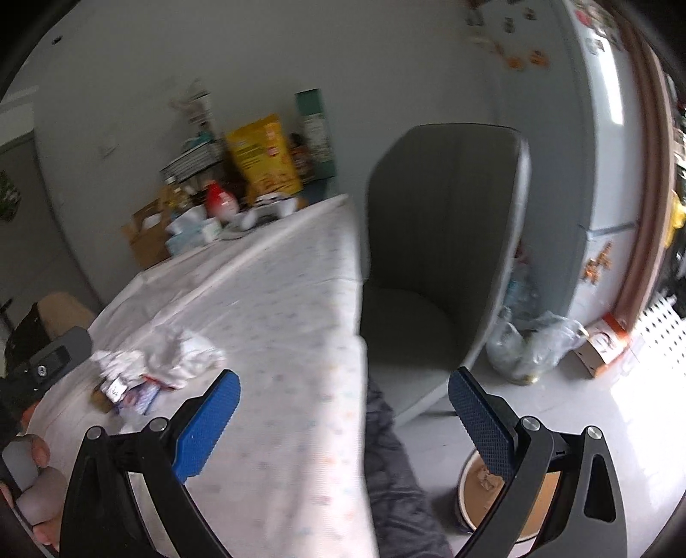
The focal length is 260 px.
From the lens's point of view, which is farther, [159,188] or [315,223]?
[159,188]

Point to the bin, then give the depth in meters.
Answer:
[477, 498], 0.437 meters

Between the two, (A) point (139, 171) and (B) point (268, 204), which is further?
(A) point (139, 171)

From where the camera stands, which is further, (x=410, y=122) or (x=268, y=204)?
(x=410, y=122)

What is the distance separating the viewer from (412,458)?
0.73m

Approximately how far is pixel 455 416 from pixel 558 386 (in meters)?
0.46

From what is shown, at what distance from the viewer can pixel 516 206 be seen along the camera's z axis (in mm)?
329

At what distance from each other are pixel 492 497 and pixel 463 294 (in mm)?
521

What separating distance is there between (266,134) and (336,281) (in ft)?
2.12

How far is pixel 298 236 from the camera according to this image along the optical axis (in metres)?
0.50

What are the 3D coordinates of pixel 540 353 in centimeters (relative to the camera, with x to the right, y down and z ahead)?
(67.9, 20.1, 70.2)

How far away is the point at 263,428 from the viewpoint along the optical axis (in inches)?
7.56

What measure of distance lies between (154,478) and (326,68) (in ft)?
3.71

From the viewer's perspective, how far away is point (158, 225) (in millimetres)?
607

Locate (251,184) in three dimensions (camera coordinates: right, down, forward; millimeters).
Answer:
(-307, -368, 794)

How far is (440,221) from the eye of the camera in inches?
22.99

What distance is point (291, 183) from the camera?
0.81 m

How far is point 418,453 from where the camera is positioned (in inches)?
29.34
